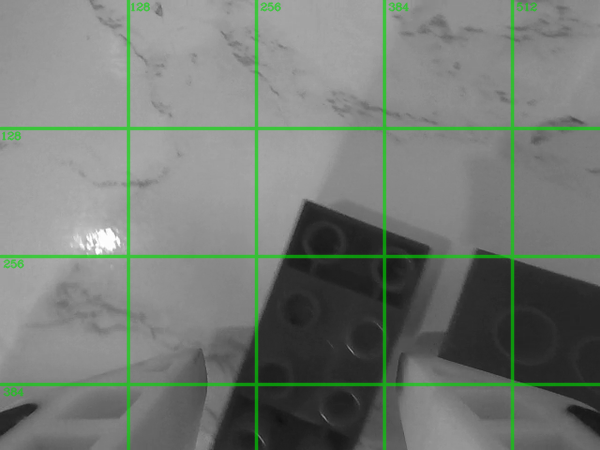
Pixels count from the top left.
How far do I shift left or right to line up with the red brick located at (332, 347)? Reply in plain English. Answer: It's 0.3 inches to the right.
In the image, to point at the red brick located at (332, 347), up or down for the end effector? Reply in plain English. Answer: Up, in its own frame.
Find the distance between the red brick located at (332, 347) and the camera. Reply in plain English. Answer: 3.3 inches or so.
